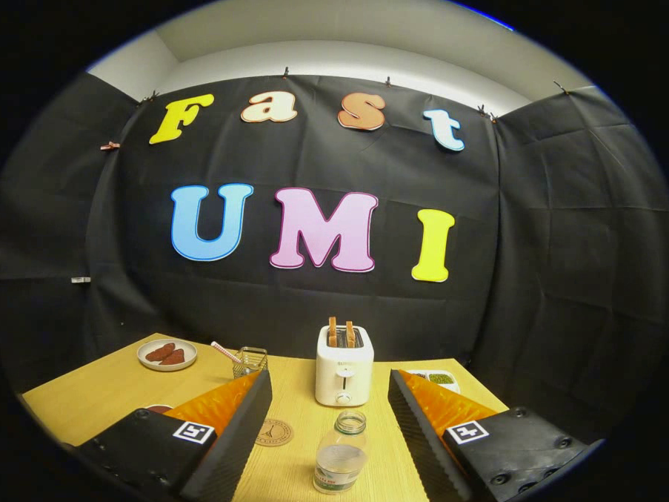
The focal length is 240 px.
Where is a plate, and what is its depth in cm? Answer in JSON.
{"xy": [154, 345], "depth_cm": 60.0}
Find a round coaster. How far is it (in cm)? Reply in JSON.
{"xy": [276, 434], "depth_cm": 34.4}
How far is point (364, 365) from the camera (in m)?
0.45
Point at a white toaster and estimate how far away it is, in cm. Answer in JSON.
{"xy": [342, 363], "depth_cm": 44.6}
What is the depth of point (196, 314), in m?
0.76
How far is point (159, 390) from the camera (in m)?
0.41
